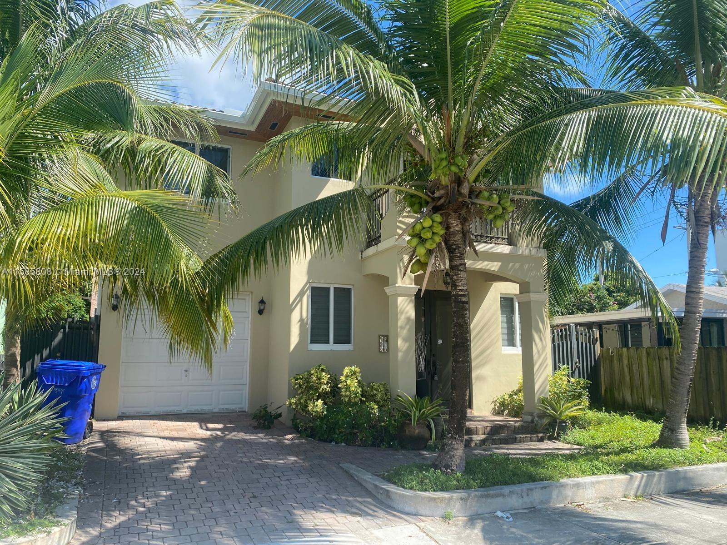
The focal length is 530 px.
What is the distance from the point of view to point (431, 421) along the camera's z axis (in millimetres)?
8711

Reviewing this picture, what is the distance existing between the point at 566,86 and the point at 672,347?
22.4 ft

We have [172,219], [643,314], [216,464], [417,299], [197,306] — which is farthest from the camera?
[643,314]

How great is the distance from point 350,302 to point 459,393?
4.69 meters

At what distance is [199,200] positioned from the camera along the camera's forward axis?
7.98 meters

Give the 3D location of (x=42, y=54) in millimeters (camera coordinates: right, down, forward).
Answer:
(-3935, -2674, 6469)

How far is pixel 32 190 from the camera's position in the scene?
5.58 meters

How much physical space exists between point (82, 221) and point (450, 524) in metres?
4.58

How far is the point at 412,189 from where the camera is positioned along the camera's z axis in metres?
6.76

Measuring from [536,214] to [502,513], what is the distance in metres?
4.20

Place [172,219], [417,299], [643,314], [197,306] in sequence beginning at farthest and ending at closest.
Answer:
[643,314] → [417,299] → [197,306] → [172,219]

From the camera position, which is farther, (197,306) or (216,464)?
(216,464)

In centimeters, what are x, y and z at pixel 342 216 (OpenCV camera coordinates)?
(-27, -72, 679)

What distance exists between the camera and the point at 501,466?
677cm

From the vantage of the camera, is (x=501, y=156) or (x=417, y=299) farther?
(x=417, y=299)

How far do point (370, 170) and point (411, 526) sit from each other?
15.7 ft

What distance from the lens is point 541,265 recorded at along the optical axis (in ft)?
34.2

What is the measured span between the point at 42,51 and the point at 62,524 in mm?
5402

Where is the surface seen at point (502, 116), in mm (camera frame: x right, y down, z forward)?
(1808, -2027, 6863)

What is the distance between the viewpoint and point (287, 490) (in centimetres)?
629

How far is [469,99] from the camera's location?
20.0 feet

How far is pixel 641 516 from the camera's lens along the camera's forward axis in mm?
5820
